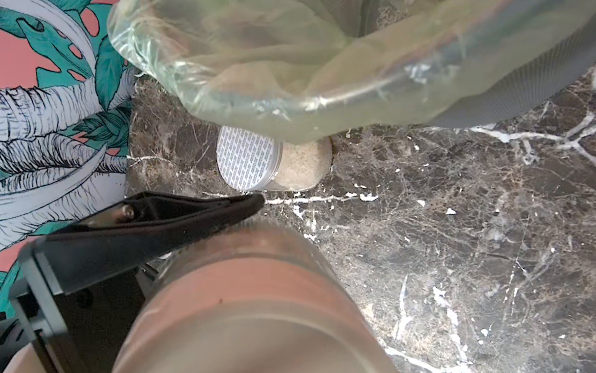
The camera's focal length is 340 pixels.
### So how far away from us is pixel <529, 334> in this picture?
335 mm

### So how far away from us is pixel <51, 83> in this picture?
604 mm

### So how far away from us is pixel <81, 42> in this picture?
636 mm

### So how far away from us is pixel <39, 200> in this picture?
624 mm

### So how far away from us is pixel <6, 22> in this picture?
530 mm

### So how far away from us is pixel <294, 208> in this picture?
471 mm

